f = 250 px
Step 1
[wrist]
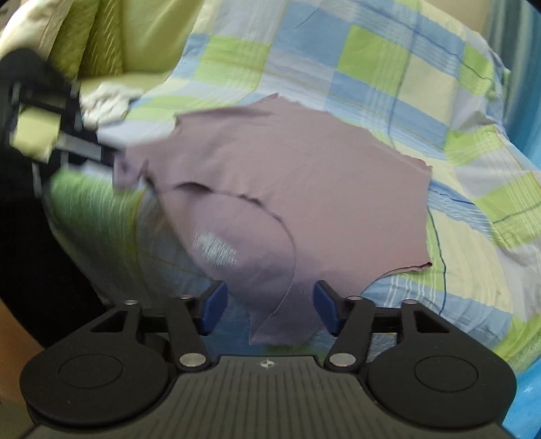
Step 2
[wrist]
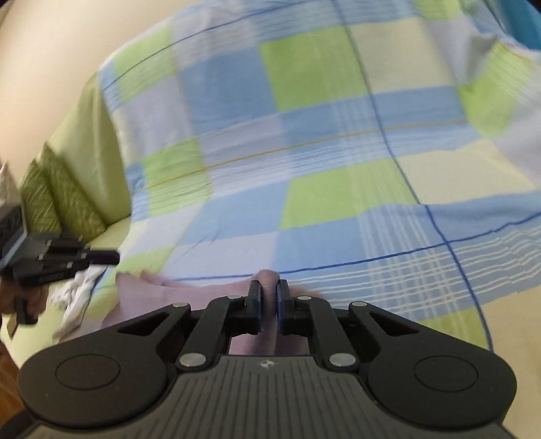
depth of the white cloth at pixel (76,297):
388mm
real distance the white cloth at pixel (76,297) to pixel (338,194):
521mm
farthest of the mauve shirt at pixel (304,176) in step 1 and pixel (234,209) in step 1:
the mauve shirt at pixel (304,176) in step 1
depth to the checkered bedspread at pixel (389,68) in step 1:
513mm
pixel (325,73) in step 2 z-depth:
395mm
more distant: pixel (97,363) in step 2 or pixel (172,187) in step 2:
pixel (172,187) in step 2
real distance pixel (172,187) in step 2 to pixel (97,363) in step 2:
533mm
